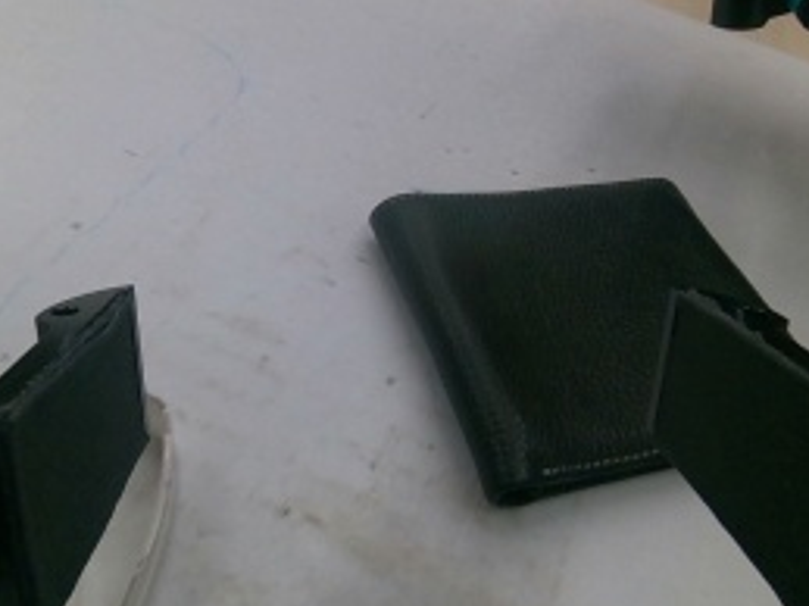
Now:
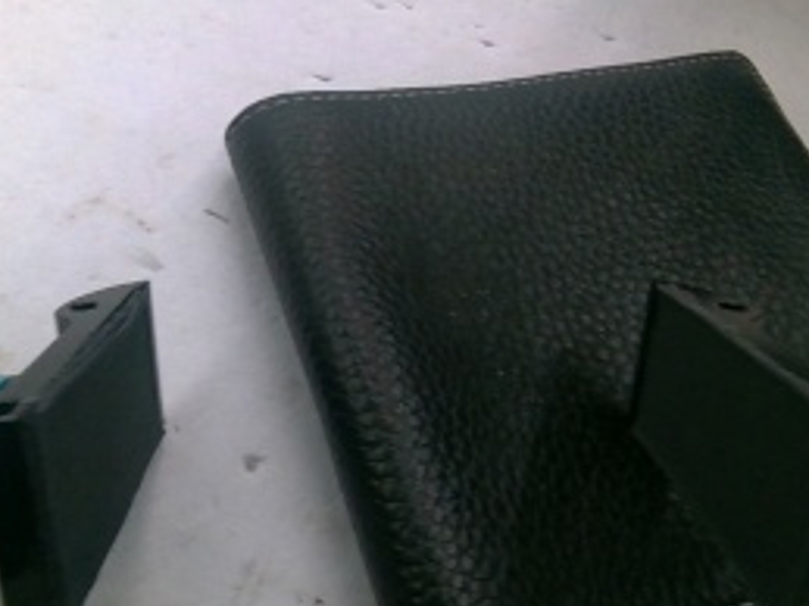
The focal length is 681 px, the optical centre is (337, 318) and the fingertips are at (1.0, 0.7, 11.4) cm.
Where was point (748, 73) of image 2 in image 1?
[672, 190]
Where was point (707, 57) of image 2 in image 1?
[647, 181]
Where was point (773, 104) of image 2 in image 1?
[688, 207]
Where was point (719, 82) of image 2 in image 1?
[656, 195]
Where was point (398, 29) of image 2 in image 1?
[460, 164]
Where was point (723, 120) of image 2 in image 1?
[657, 215]
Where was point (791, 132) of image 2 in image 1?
[699, 222]
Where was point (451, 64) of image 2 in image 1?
[493, 183]
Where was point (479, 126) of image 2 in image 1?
[511, 213]
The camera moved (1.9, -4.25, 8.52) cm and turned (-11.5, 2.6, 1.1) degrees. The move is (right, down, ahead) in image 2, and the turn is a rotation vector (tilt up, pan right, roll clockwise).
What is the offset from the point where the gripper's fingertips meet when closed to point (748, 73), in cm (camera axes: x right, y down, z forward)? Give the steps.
Same point in image 1: (672, 190)
Lens distortion: small
With the camera's turn undone = (672, 190) rotated by (11.5, -2.6, -1.1) degrees = (649, 39)
Disparity in x = 649 - 748 = -99 px
Pixels from centre = 649 - 337 = 312 px
Depth = (focal length * move right - pixels from centre * move ahead) / disparity = (681 * 1.9 - 312 * 8.52) / (-99) = (1293.9 - 2658.24) / (-99) = -1364.34 / (-99) = 13.8 cm
Right of the camera = (x - centre x) * depth / focal length = (748 - 337) * 13.8 / 681 = 8.3 cm
Down from the camera = (y - centre y) * depth / focal length = (73 - 318) * 13.8 / 681 = -5.0 cm
From the fingertips = (right, down, depth) - fingertips = (8.3, -5.0, 13.8) - (1.0, 0.7, 11.4) = (7.3, -5.7, 2.4) cm
Between the fingers? no
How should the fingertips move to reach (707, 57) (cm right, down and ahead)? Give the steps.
Same point in image 1: (647, 181)
Lens distortion: small
With the camera's turn undone = (647, 181) rotated by (11.5, -2.6, -1.1) degrees = (625, 29)
Disparity in x = 625 - 707 = -82 px
Pixels from centre = 625 - 337 = 288 px
Depth = (focal length * move right - pixels from centre * move ahead) / disparity = (681 * 1.9 - 288 * 8.52) / (-82) = (1293.9 - 2453.76) / (-82) = -1159.86 / (-82) = 14.1 cm
Right of the camera = (x - centre x) * depth / focal length = (707 - 337) * 14.1 / 681 = 7.7 cm
Down from the camera = (y - centre y) * depth / focal length = (57 - 318) * 14.1 / 681 = -5.4 cm
From the fingertips = (right, down, depth) - fingertips = (7.7, -5.4, 14.1) - (1.0, 0.7, 11.4) = (6.7, -6.1, 2.7) cm
Between the fingers? no
